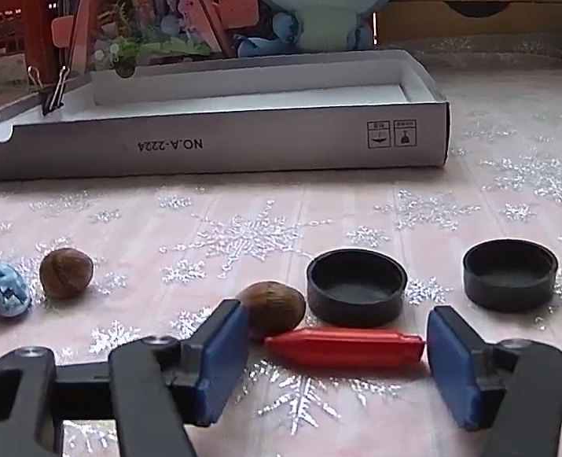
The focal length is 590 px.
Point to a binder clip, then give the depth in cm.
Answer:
(56, 97), 46.1 cm

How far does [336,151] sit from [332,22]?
264mm

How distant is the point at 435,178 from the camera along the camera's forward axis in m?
0.300

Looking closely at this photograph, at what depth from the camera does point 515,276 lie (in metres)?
0.198

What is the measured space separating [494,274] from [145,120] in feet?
0.673

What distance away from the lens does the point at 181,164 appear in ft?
1.063

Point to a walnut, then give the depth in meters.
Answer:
[272,307], 0.173 meters

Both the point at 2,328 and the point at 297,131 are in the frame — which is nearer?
the point at 2,328

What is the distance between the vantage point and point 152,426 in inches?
2.89

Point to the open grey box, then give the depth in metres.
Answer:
(207, 148), 0.319 metres

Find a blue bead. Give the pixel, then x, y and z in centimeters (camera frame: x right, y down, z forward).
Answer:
(5, 290), at (-10.1, 2.4, 19.7)

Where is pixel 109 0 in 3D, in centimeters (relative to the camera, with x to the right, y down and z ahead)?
(-18.1, -22.9, 55.3)

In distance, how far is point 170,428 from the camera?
0.240 feet

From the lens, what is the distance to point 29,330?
0.192 metres

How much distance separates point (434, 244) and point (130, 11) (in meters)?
0.450

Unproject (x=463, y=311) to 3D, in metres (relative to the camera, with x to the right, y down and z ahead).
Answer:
(0.061, 0.029, 0.190)

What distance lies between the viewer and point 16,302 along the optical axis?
197mm

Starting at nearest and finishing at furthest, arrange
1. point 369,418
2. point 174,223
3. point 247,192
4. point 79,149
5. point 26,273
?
point 369,418 < point 26,273 < point 174,223 < point 247,192 < point 79,149

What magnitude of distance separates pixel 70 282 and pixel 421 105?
198mm

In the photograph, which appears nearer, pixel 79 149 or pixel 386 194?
pixel 386 194

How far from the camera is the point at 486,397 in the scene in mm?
93
